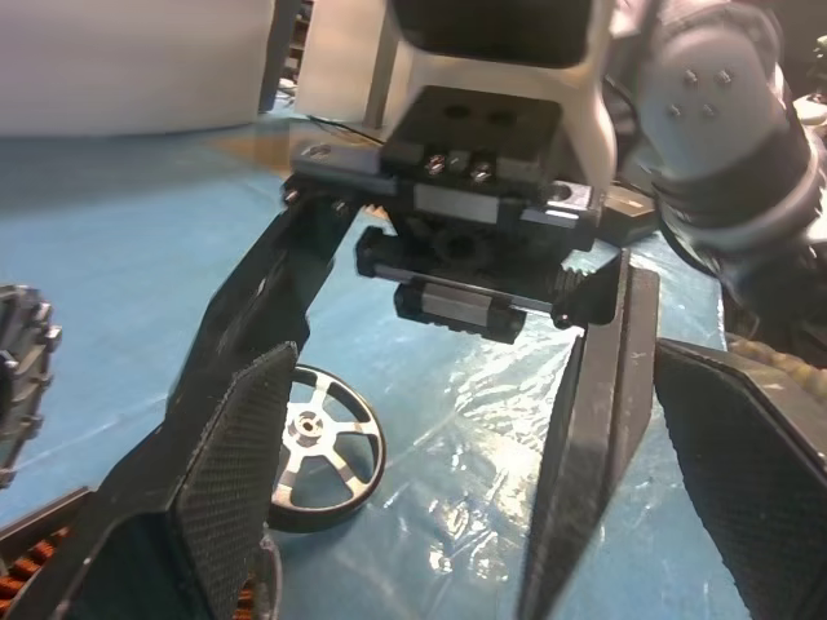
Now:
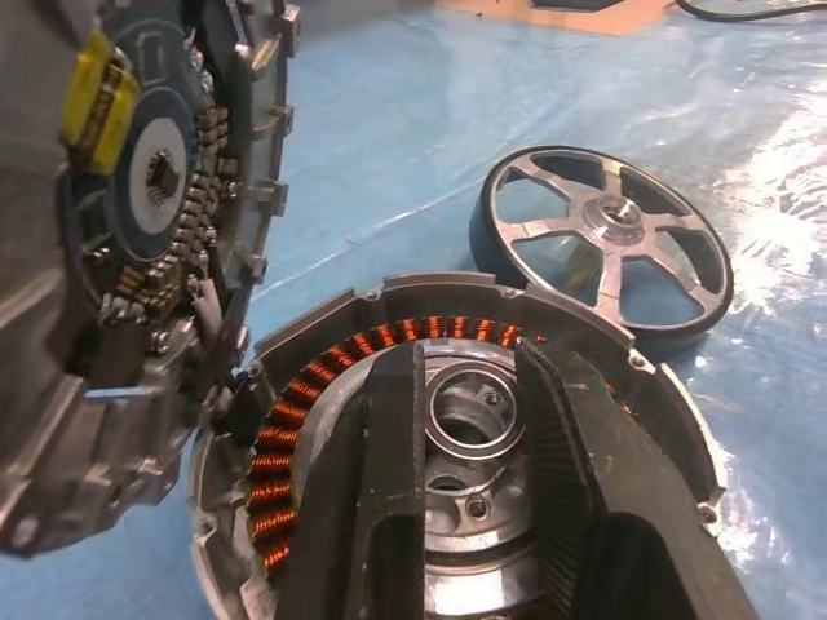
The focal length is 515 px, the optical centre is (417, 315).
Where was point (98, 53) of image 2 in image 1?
out of view
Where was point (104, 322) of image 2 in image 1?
out of view
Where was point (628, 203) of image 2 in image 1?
[318, 415]
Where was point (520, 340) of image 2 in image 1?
hidden
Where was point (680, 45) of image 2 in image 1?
hidden
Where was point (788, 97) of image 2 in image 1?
hidden
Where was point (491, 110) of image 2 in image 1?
hidden
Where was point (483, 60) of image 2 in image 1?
hidden
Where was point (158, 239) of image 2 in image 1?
out of view
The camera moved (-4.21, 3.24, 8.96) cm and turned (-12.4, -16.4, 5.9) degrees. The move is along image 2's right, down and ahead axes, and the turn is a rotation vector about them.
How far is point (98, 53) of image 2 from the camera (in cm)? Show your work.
Same point in image 1: out of view, so can't triangulate
Depth ≈ 5.7 cm
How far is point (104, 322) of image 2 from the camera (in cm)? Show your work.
Same point in image 1: out of view, so can't triangulate
Depth ≈ 6.9 cm
